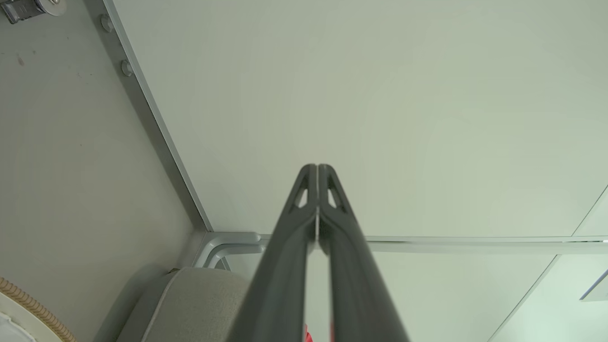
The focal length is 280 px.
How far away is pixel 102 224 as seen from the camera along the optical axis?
1.915 ft

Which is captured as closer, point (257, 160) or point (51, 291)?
point (51, 291)

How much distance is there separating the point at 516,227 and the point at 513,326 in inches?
23.62

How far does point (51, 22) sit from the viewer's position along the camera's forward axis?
457mm

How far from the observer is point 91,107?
1.806 feet

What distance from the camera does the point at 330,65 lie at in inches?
21.28

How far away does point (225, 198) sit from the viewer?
810 mm

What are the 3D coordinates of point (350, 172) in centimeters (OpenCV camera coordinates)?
(12.3, 0.5, 70.8)

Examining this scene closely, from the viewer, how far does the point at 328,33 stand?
0.503 metres

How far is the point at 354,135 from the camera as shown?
63.8cm

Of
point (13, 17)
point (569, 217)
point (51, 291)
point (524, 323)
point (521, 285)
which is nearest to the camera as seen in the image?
point (13, 17)

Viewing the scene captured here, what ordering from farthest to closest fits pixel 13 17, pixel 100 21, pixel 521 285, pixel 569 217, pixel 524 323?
pixel 524 323 > pixel 521 285 > pixel 569 217 > pixel 100 21 > pixel 13 17

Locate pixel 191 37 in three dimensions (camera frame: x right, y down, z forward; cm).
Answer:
(-22.6, -26.9, 53.2)

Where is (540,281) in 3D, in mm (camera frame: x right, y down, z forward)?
(784, 370, 869)

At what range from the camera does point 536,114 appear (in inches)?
21.21

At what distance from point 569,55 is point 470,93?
0.178 metres

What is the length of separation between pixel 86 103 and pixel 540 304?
1.502 m

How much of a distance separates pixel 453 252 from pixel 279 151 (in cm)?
62.1

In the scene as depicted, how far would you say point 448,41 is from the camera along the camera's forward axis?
48.2cm

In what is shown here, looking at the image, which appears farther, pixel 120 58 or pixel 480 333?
pixel 480 333

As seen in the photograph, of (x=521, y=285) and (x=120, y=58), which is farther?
(x=521, y=285)

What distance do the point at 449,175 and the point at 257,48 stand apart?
544 mm

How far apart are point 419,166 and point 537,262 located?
547 millimetres
